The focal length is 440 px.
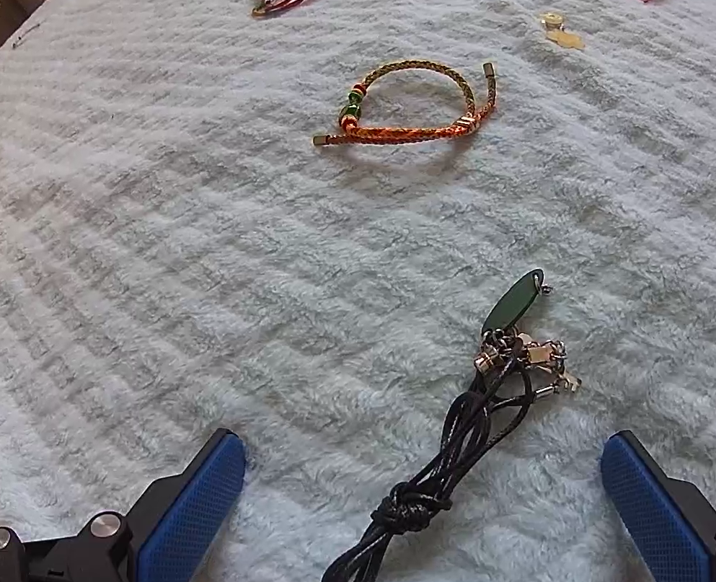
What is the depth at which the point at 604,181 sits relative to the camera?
135mm

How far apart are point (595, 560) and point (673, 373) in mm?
57

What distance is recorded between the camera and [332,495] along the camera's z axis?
0.101 meters

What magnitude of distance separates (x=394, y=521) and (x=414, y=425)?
26mm

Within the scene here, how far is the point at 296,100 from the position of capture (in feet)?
0.583

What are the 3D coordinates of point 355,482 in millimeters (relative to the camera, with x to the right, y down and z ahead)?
(-2, 47, 102)

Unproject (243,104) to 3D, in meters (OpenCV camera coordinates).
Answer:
(-0.054, -0.083, 0.182)

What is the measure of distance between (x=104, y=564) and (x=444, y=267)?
0.374 feet

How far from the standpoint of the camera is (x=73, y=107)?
0.759 ft

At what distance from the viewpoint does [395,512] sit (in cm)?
8.8

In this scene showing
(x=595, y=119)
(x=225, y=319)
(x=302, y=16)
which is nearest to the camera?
(x=225, y=319)

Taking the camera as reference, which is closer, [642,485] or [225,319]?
[642,485]

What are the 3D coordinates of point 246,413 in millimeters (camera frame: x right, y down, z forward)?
(-31, 33, 115)

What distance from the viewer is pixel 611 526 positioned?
84 mm

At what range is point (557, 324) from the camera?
0.114m

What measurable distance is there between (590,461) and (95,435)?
0.471 feet

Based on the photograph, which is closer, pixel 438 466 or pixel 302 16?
pixel 438 466

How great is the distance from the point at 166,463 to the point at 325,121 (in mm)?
135

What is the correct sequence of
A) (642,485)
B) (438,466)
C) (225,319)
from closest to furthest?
1. (642,485)
2. (438,466)
3. (225,319)

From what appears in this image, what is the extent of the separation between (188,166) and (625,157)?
0.173m

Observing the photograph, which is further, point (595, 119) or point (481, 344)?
point (595, 119)

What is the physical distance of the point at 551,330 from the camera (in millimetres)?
113

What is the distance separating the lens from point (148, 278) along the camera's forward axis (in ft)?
0.465
